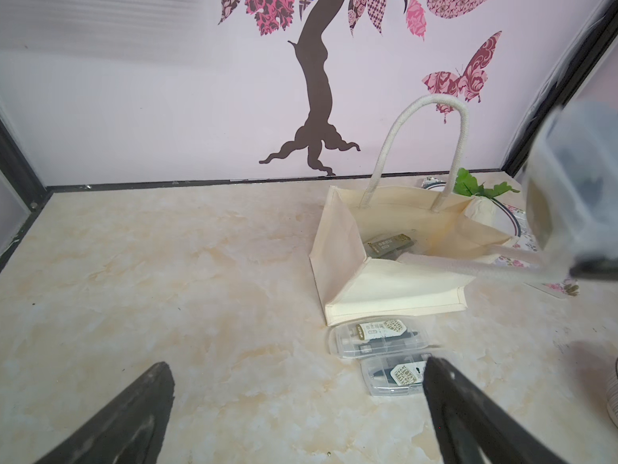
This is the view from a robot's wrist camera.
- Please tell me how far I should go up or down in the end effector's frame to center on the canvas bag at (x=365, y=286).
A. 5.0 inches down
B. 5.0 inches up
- A
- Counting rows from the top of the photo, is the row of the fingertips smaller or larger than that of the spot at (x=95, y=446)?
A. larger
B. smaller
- B
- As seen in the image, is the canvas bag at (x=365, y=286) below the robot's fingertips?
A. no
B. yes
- A
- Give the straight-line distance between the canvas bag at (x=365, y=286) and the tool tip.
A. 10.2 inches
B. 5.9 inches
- A
